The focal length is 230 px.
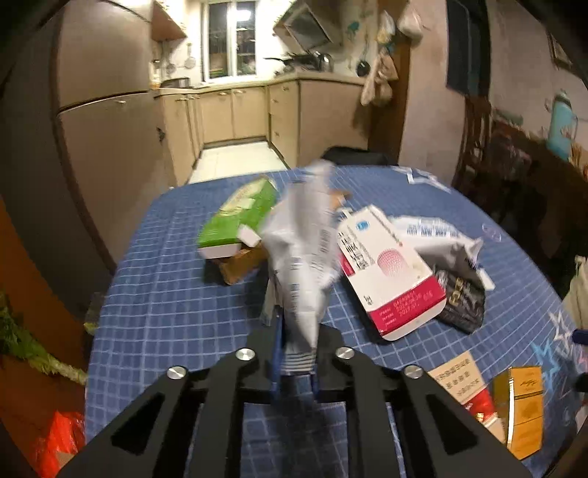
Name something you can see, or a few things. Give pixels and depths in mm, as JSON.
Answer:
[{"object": "black glossy packet", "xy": [459, 298], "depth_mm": 155}, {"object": "green-and-white box", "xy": [238, 221], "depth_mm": 182}, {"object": "white-and-red flat carton", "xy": [390, 279], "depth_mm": 161}, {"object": "worktop", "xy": [166, 305], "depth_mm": 171}, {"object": "crumpled white-and-grey plastic wrapper", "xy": [304, 257], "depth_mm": 114}]

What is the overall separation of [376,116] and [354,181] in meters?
1.230

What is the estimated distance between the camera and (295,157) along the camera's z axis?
1.432m

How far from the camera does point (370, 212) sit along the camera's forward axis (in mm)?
213

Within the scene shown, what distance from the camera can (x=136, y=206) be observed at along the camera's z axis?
61.2cm

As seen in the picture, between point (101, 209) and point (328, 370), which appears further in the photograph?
point (101, 209)

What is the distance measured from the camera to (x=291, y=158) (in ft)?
5.027

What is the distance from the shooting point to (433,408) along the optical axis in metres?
0.048

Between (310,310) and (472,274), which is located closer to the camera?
(310,310)

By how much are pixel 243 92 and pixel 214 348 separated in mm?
2811

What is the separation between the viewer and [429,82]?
900 mm

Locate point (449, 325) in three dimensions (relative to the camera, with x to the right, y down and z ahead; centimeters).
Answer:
(13.5, 6.6, 15.4)

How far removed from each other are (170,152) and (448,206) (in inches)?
55.73

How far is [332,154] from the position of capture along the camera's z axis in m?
1.174

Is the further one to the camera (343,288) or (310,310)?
(343,288)

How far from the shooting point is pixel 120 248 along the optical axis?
505mm

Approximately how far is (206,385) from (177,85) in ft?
9.159

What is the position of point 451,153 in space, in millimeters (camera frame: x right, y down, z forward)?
(1185, -722, 1271)
